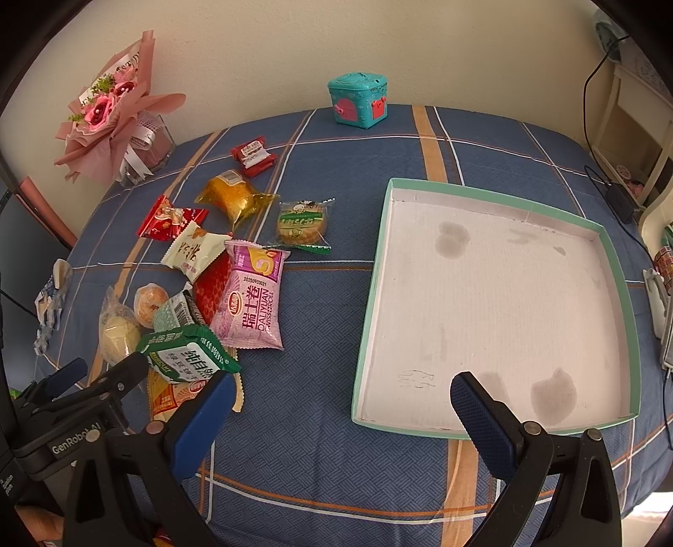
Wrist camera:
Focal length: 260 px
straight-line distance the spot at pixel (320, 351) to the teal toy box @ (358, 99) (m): 0.364
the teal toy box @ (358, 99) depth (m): 0.311
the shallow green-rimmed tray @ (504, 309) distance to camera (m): 0.198
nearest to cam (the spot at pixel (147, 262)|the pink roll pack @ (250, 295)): pink roll pack @ (250, 295)
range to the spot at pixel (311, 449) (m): 0.171
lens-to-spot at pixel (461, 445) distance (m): 0.157
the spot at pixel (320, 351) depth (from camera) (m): 0.208
